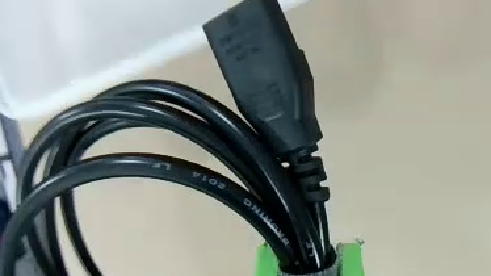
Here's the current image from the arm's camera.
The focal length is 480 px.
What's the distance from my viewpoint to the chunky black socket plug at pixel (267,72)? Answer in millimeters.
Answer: Roughly 120 millimeters.
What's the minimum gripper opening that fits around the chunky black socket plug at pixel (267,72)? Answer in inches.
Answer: Maybe 0.8 inches.
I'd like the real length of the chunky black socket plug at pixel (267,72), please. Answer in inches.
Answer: Best guess, 1.6 inches.
